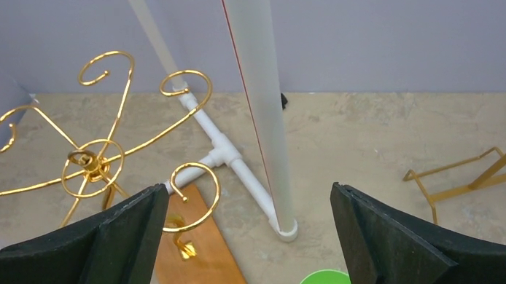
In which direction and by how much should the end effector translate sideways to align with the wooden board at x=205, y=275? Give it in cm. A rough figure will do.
7 cm to the left
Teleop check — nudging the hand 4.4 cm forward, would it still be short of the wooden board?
Yep
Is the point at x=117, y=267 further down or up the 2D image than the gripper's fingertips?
Down
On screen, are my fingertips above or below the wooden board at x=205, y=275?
Above
